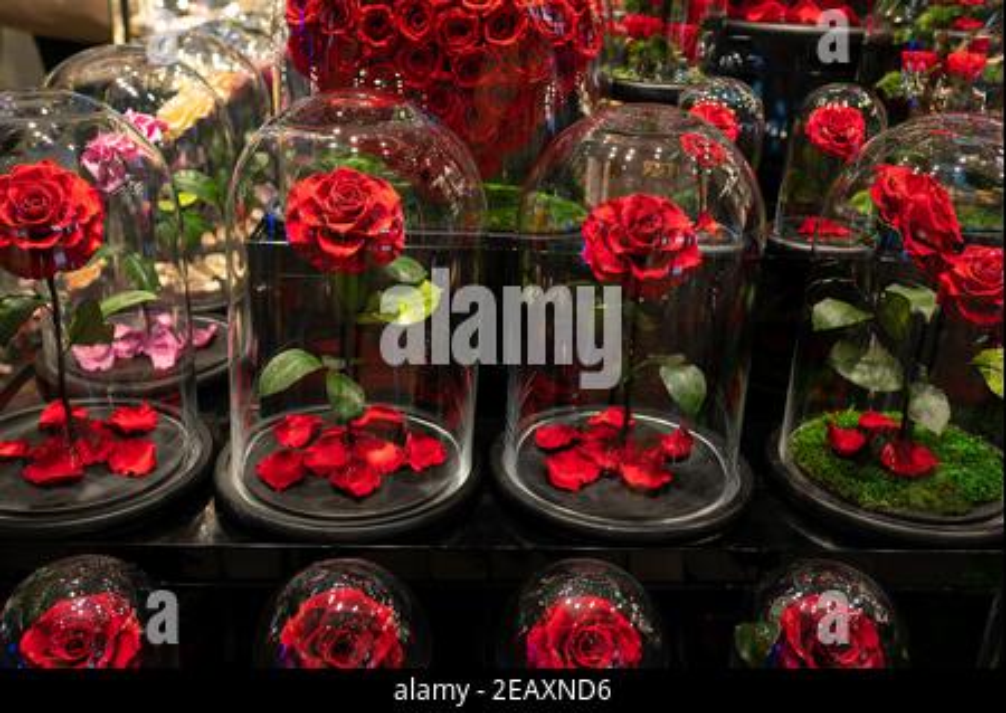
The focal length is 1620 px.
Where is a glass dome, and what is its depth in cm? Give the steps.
Pixel: (347, 320)
Edges: (338, 535), (361, 92)
Span in pixels = √((361 - 338)² + (535 - 92)²) = 444 px
True span ≈ 28.6 cm
Distance = focal length · true span / span in pixels = 1620 · 28.6 / 444 = 104.4 cm
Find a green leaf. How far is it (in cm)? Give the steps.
Pixel: (868, 365)
Edges: (832, 352), (904, 381)
Span in pixels = √((904 - 832)² + (381 - 352)²) = 78 px
True span ≈ 5.0 cm
Distance = focal length · true span / span in pixels = 1620 · 5.0 / 78 = 103.8 cm
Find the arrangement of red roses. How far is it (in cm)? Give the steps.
Pixel: (352, 258)
Edges: (340, 490), (349, 168)
Span in pixels = √((349 - 340)² + (490 - 168)²) = 322 px
True span ≈ 20.0 cm
Distance = focal length · true span / span in pixels = 1620 · 20.0 / 322 = 100.6 cm
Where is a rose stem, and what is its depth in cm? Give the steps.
Pixel: (61, 356)
Edges: (52, 278), (70, 441)
Span in pixels = √((70 - 52)² + (441 - 278)²) = 164 px
True span ≈ 10.5 cm
Distance = focal length · true span / span in pixels = 1620 · 10.5 / 164 = 103.7 cm
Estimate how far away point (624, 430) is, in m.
1.057
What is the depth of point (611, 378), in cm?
108.8
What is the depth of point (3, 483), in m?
1.002
